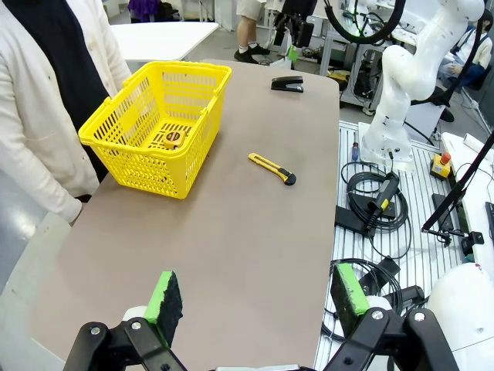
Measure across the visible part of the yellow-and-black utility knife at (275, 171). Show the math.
True size ≈ 14.1 cm
Opposite edges: (248, 156), (294, 182)
Apparent size = √((294 − 248)² + (182 − 156)²) = 53 px
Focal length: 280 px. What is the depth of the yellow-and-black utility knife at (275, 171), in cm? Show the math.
Depth = focal length × true size ÷ apparent size = 280 × 14.1 ÷ 53 = 74.5 cm
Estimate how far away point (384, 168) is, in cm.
93.6
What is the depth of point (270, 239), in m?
0.594
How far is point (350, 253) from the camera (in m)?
0.735
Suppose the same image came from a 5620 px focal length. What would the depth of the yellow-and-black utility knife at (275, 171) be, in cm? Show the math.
Depth = focal length × true size ÷ apparent size = 5620 × 14.1 ÷ 53 = 1495.1 cm
